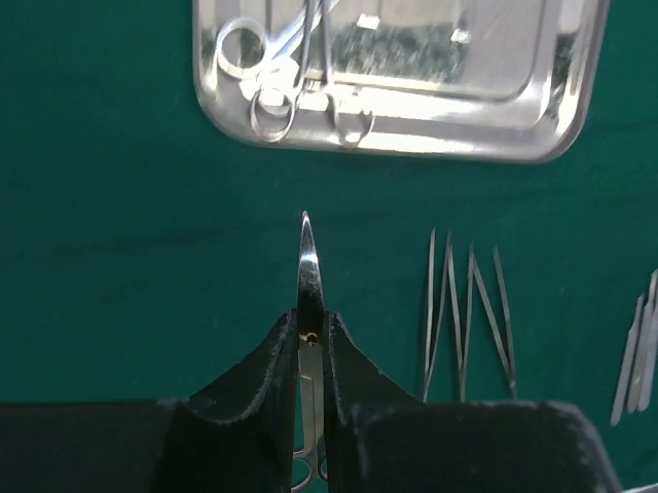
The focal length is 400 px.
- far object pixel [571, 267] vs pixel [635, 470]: pixel [635, 470]
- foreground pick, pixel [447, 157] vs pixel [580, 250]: pixel [447, 157]
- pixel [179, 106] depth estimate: 21.0 cm
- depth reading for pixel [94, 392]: 23.4 cm
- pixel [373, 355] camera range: 27.8 cm
